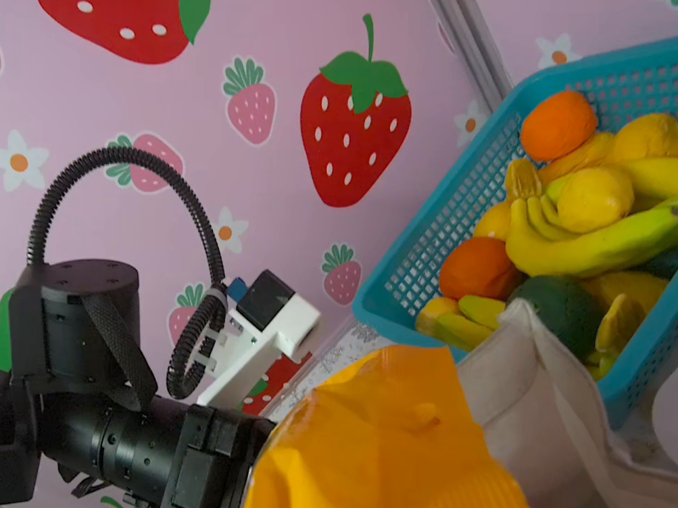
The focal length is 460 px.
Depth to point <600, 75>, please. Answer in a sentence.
From the viewpoint of this photo, point <600, 75> is 55.4 cm away.
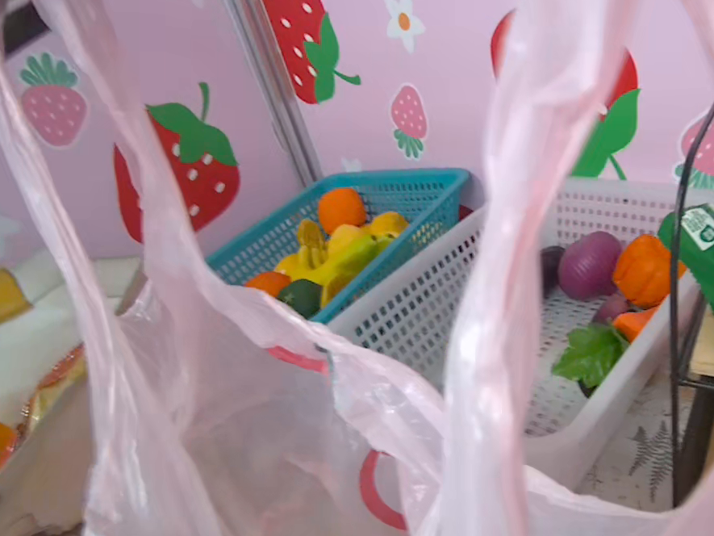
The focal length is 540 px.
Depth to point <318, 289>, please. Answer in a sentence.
From the viewpoint of this photo, point <318, 289> is 59.9 cm away.
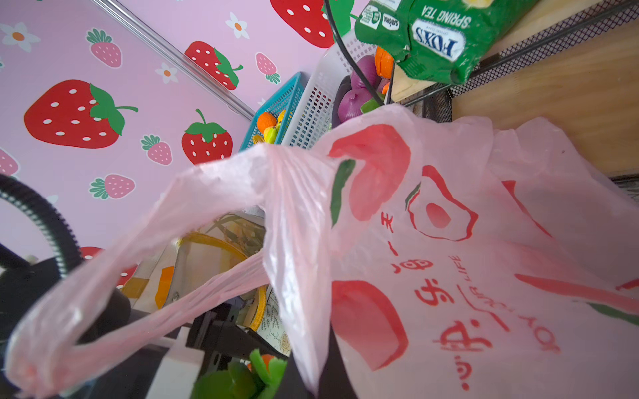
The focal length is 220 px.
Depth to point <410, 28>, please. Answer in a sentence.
From the viewpoint of this photo, point <410, 28> is 15.3 cm away.
